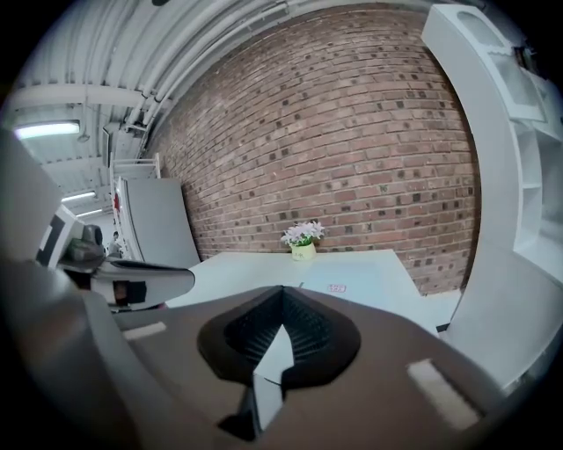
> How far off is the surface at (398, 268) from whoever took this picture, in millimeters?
Roughly 398 millimeters from the viewpoint.
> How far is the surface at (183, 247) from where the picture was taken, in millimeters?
That's 1041 millimeters.
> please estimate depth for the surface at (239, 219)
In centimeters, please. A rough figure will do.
91 centimeters.
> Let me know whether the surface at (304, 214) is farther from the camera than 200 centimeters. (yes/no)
no
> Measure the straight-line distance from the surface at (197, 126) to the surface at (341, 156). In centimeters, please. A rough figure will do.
Roughly 121 centimeters.
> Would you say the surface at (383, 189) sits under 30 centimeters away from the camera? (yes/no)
no
